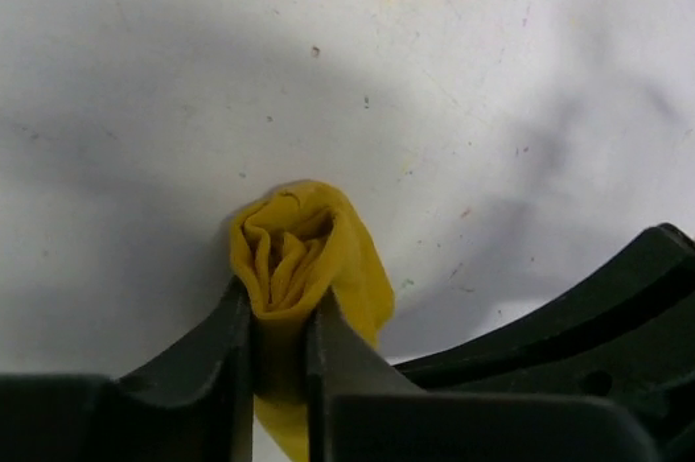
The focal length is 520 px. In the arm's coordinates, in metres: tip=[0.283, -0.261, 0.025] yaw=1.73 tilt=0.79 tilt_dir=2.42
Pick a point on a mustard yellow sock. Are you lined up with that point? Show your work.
Mustard yellow sock: pixel (300, 243)
Spot straight below the gripper: (259, 268)
Error right in the picture: about 0.002 m
Error up in the picture: about 0.015 m
Picture right, in the arm's axes = (cos(yaw), sin(yaw)) = (cos(1.73), sin(1.73)) = (-0.159, 0.987)
Picture up, in the arm's axes = (-sin(yaw), cos(yaw)) = (-0.987, -0.159)
Move = error right * picture right + error up * picture up = 0.002 * (-0.159, 0.987) + 0.015 * (-0.987, -0.159) = (-0.015, 0.000) m
Goal = tip + move = (0.283, -0.261) + (-0.015, 0.000) = (0.268, -0.261) m
Length of the move = sqrt((-0.015)^2 + 0.000^2) = 0.015 m
Lined up (within 0.02 m)? 0.015 < 0.02, so yes
